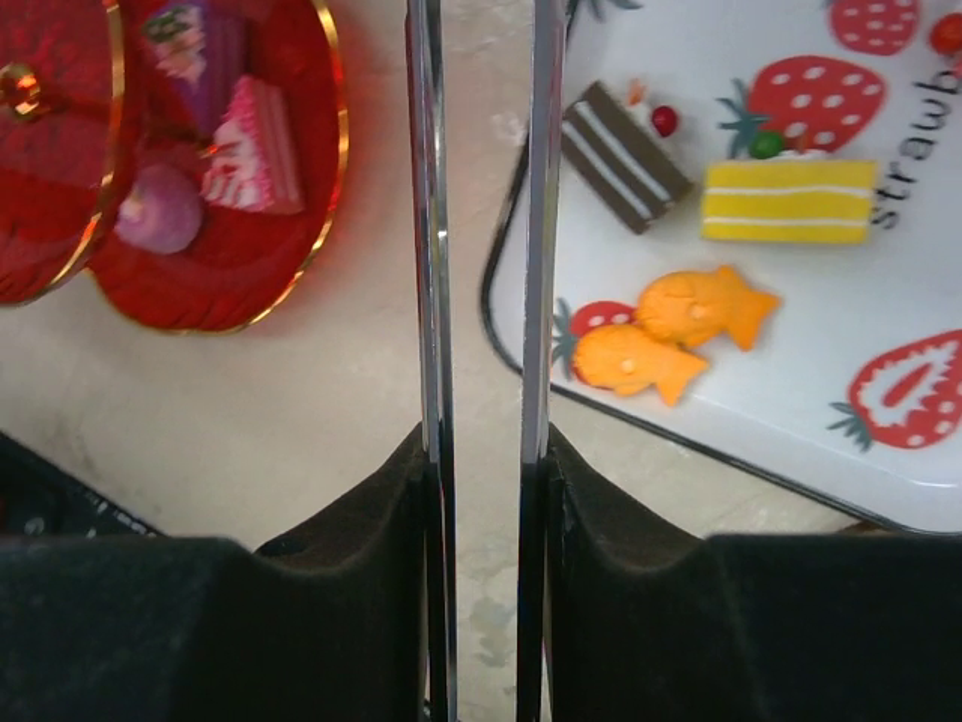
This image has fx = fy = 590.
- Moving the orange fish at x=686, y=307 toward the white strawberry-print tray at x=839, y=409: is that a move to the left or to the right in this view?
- right
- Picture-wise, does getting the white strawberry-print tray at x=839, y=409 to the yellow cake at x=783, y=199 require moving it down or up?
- up
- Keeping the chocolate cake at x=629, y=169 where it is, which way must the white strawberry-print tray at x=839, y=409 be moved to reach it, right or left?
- left
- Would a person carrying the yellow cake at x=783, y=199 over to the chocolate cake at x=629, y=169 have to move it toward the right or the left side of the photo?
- left
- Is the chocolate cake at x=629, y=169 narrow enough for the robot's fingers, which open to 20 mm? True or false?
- false
